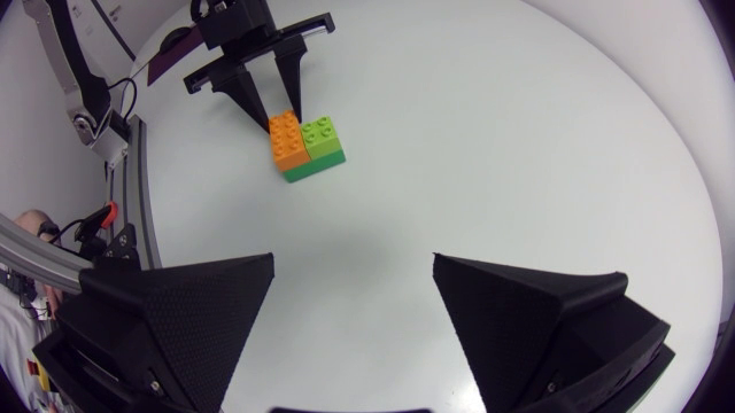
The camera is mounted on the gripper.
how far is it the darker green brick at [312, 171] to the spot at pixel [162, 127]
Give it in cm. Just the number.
34.0
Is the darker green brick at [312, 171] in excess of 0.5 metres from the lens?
no
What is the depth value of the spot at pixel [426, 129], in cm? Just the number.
27.2
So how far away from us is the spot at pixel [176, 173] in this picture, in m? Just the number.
0.306
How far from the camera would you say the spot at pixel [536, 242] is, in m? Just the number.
0.200
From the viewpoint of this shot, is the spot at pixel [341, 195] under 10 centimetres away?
no
